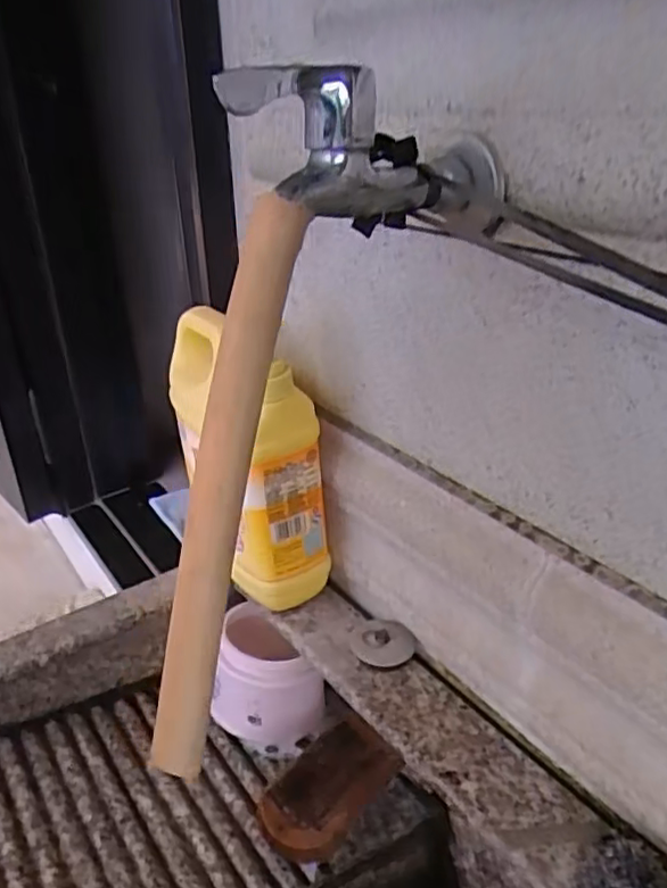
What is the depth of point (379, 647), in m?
0.523
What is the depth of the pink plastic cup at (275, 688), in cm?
59.7
